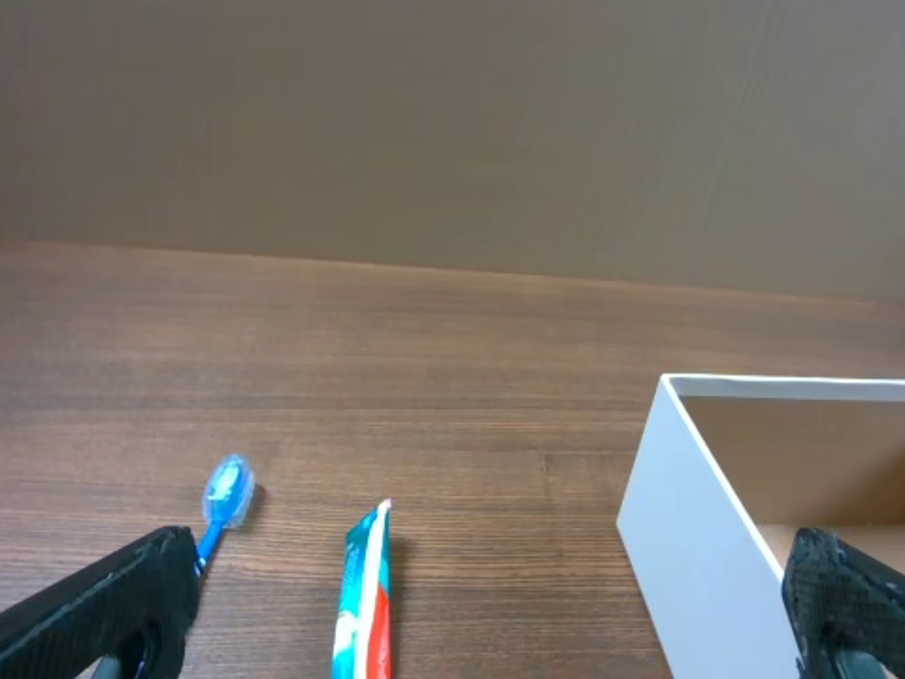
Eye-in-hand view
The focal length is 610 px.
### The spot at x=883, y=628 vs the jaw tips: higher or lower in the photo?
lower

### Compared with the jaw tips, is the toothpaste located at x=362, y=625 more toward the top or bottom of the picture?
bottom

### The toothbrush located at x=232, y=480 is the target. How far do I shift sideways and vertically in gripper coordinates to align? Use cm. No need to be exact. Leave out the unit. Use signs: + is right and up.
[-13, -13]

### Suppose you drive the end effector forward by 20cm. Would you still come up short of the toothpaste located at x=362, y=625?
no

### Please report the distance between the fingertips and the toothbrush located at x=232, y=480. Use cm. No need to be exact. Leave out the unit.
25

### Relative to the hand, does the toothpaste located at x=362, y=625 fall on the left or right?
left

